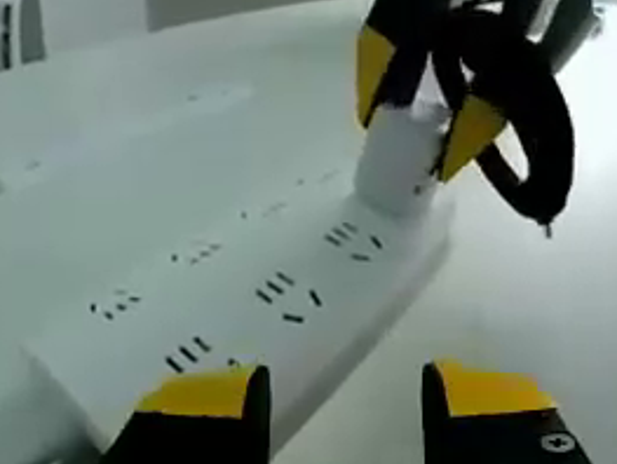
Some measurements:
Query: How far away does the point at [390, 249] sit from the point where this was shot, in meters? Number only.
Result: 0.214
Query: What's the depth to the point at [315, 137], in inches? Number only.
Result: 15.8
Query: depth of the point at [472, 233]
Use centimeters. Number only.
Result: 26.0
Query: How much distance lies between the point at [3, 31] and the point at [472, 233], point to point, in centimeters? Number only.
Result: 154.1
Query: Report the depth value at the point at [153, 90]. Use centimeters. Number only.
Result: 55.7
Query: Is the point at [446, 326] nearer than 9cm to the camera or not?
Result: No
